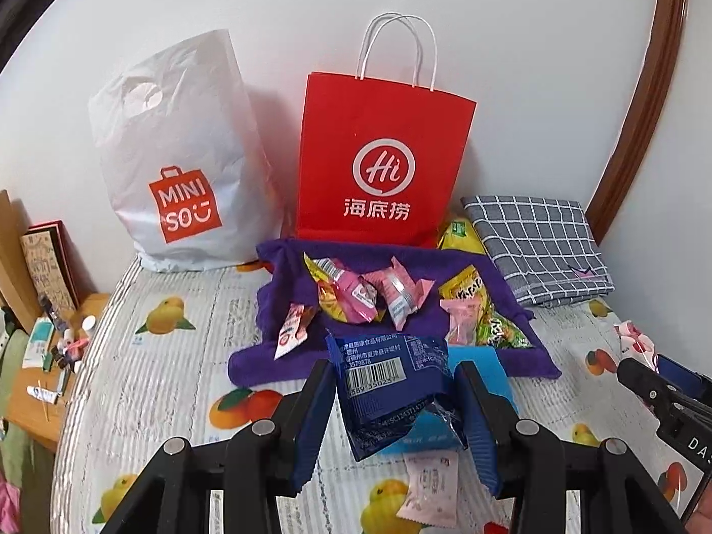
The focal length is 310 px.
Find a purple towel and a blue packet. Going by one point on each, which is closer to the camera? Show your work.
Purple towel: at (251, 365), depth ≈ 27.2 cm
Blue packet: at (389, 376), depth ≈ 11.2 cm
Comparison: 11.2 < 27.2
Closer to the camera: blue packet
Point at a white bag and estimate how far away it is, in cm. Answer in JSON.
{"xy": [175, 134], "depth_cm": 24.7}
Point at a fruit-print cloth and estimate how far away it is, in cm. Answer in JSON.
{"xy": [145, 388], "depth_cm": 23.8}
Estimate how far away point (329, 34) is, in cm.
32.8
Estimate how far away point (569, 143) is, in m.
0.53
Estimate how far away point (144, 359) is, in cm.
26.1
